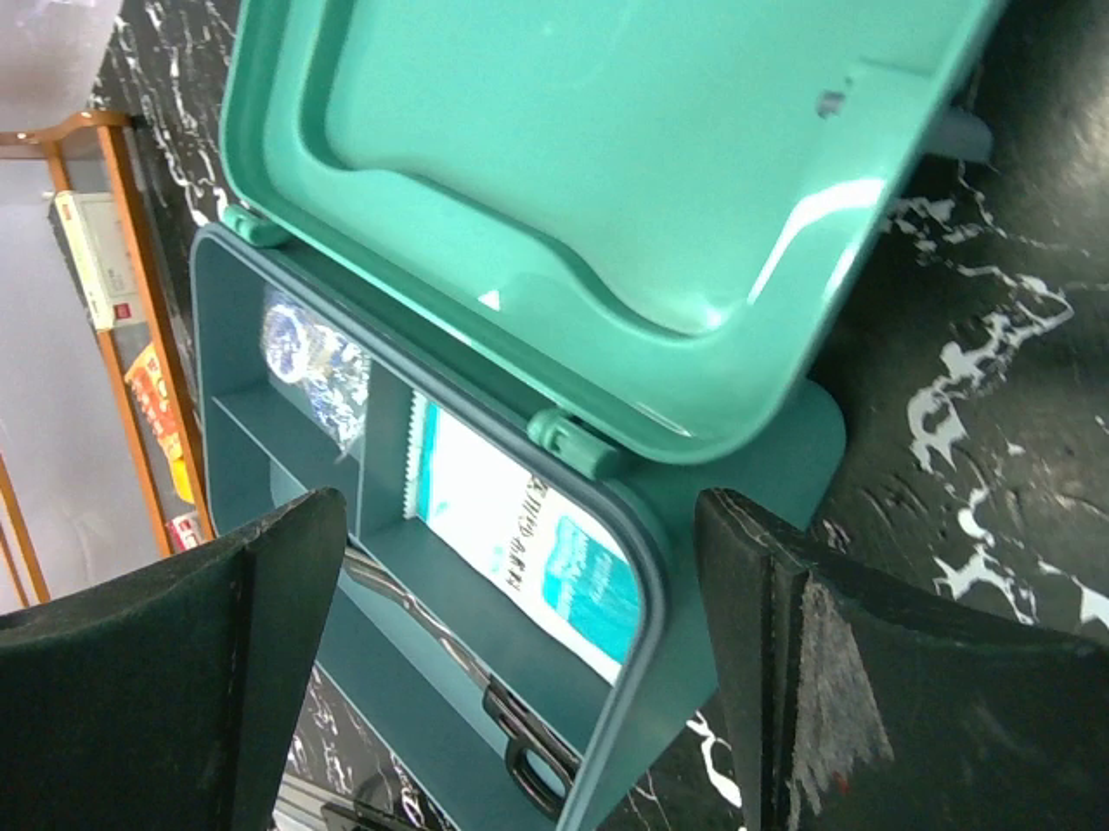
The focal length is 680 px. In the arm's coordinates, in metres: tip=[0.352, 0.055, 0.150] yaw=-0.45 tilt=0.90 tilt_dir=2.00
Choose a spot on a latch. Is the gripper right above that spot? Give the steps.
Latch: at (567, 440)
Spot straight below the gripper: (540, 488)
Error right in the image: about 0.006 m
Error up in the image: about 0.013 m
Image right, in the arm's axes = (cos(yaw), sin(yaw)) = (cos(-0.45), sin(-0.45)) = (0.900, -0.435)
Image up, in the arm's axes = (-sin(yaw), cos(yaw)) = (0.435, 0.900)
Move = error right * image right + error up * image up = 0.006 * (0.900, -0.435) + 0.013 * (0.435, 0.900) = (0.011, 0.009) m
New position = tip + move = (0.352, 0.055) + (0.011, 0.009) = (0.363, 0.064) m
Length of the move = sqrt(0.011^2 + 0.009^2) = 0.014 m
Lined up (within 0.02 m)? 0.014 < 0.02, so yes
